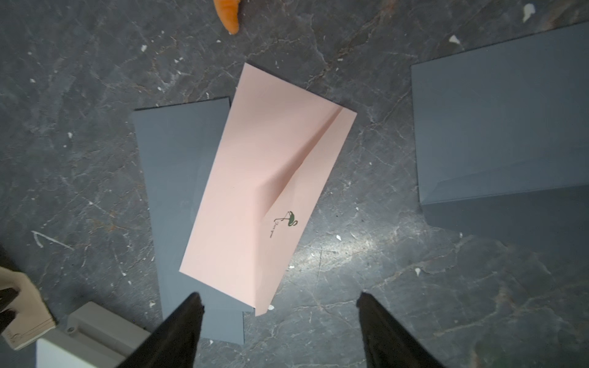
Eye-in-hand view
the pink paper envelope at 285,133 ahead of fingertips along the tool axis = 0.132 m
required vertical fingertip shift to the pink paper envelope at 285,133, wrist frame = up by 0.041 m
